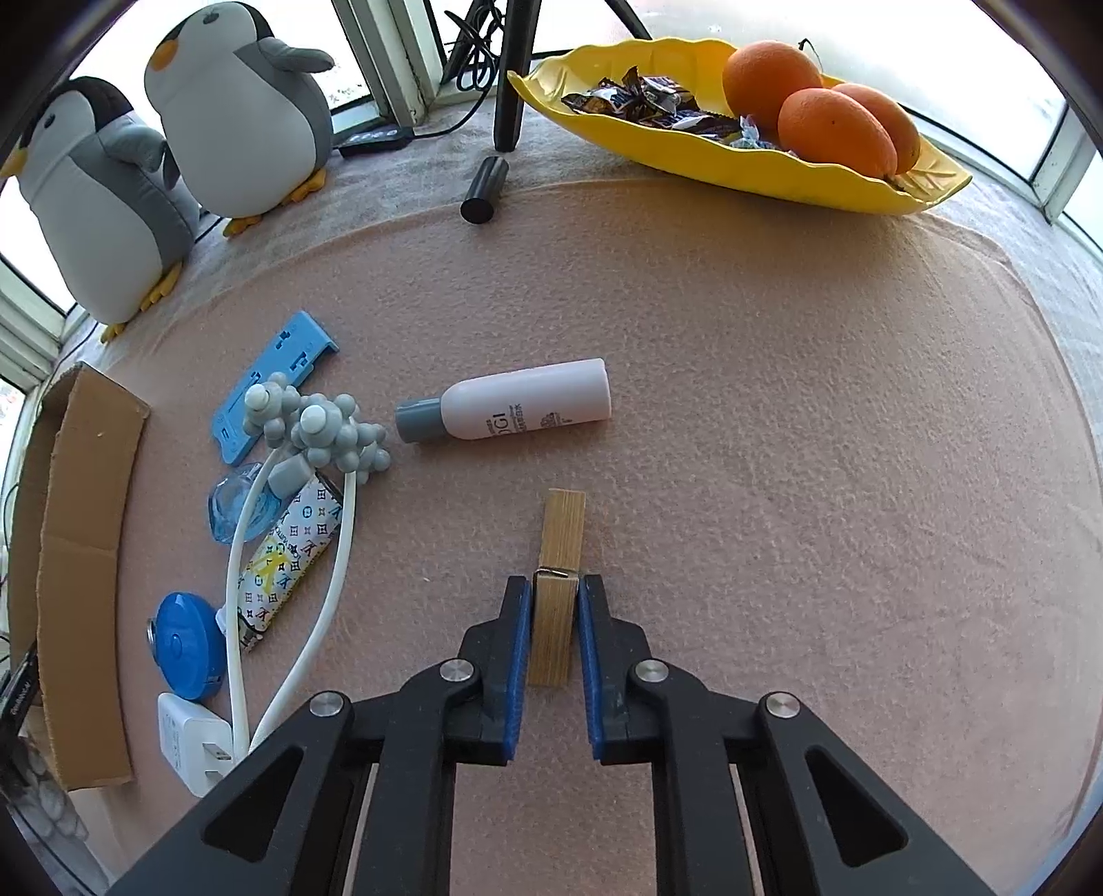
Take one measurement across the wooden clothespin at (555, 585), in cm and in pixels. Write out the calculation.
Real size ≈ 6.1 cm
Endpoints: (546, 686), (565, 490)
Size in pixels = sqrt((565 - 546)^2 + (686 - 490)^2) = 197 px
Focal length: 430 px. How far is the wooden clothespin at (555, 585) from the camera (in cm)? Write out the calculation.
Distance from the camera = focal length * real size / size in pixels = 430 * 6.1 / 197 = 13.3 cm
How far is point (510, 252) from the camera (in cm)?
17.6
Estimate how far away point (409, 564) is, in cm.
13.9
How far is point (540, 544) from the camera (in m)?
0.136
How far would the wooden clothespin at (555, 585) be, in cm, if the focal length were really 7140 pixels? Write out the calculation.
Distance from the camera = focal length * real size / size in pixels = 7140 * 6.1 / 197 = 221.1 cm
